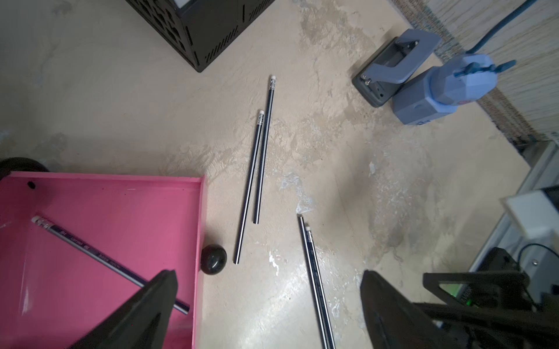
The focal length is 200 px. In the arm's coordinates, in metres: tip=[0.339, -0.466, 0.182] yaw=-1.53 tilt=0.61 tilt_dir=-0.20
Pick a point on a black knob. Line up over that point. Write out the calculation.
Black knob: at (214, 255)
Going straight down, the gripper lands at: (253, 228)
Gap right in the picture ≈ -0.045 m
Gap up in the picture ≈ -0.020 m
Picture right, in the arm's axes = (cos(yaw), sin(yaw)) = (cos(-1.53), sin(-1.53)) = (0.041, -0.999)
Picture up, in the arm's axes = (-sin(yaw), cos(yaw)) = (0.999, 0.041)
Move = gap right × picture right + gap up × picture up = -0.045 × (0.041, -0.999) + (-0.020) × (0.999, 0.041) = (-0.022, 0.044) m
Target = tip + move = (0.339, -0.466) + (-0.022, 0.044) = (0.317, -0.422) m
Distance to move = √((-0.022)² + 0.044²) = 0.049 m
Lined up before the move (within 0.02 m)? 0.049 ≥ 0.02, so no
